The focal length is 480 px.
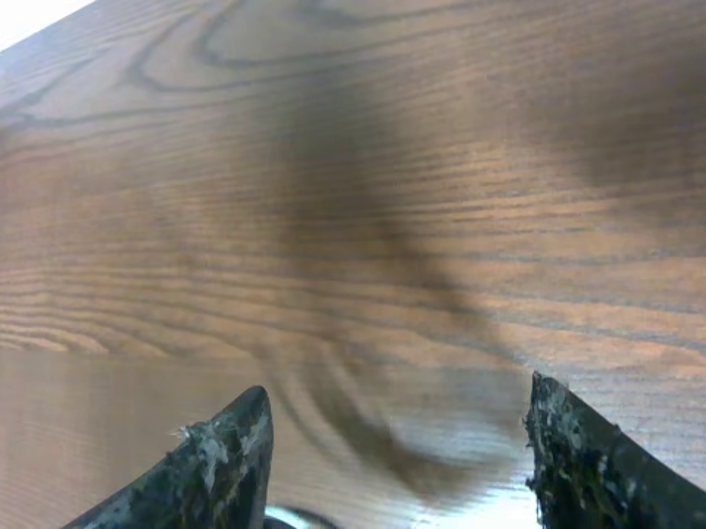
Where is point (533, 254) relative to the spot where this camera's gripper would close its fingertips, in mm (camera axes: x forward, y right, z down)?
(144, 86, -39)

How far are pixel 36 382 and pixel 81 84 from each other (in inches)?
11.53

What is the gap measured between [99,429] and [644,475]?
441 mm

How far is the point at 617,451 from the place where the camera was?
0.226 feet

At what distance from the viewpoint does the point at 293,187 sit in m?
0.329

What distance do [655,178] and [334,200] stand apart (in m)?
0.181

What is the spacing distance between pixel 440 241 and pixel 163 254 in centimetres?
23.5

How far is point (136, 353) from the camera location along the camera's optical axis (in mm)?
396

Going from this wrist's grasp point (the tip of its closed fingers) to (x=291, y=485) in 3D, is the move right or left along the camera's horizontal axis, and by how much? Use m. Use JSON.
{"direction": "left", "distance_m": 0.044}

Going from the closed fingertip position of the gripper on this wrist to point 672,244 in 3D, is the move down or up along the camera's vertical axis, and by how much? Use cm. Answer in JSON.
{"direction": "up", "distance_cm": 4.3}

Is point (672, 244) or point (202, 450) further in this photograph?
point (672, 244)

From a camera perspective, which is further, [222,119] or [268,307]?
[222,119]

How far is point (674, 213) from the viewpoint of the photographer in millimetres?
206

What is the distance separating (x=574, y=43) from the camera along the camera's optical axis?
0.239 m

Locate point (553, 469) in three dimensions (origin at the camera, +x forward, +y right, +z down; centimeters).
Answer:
(9.2, 4.0, 4.1)

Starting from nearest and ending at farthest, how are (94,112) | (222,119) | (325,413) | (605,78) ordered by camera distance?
(605,78) < (325,413) < (222,119) < (94,112)

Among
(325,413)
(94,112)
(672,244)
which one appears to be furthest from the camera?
(94,112)

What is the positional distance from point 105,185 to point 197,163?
0.121 metres

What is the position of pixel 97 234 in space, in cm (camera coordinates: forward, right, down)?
(44.5, -22.8, -2.7)

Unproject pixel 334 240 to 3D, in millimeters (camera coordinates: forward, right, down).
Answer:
(305, -11, -15)

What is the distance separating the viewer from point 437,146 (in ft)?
0.901

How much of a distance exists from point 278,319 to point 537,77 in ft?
0.705

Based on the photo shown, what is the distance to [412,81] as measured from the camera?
28.8cm

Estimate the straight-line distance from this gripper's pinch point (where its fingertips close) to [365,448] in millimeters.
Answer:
196

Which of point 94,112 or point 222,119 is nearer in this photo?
point 222,119

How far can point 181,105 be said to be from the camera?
0.403 metres

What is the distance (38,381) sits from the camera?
46.6 centimetres
